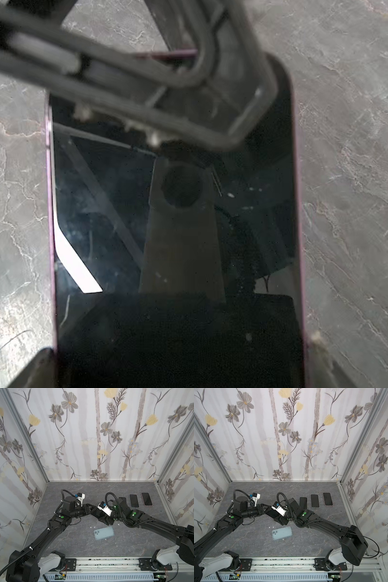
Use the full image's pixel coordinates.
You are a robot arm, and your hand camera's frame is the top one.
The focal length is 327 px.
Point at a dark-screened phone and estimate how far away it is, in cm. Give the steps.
Location: (175, 256)
Endpoints: (54, 292), (300, 284)
Span in the image = √((300 − 54)² + (292 − 284)²) = 246 px
Physical span ≈ 6.8 cm
Depth = focal length × physical span ÷ span in the image = 327 × 6.8 ÷ 246 = 9.0 cm
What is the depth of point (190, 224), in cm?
9.1
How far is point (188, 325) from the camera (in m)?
0.090
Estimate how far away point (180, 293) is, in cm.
9.0
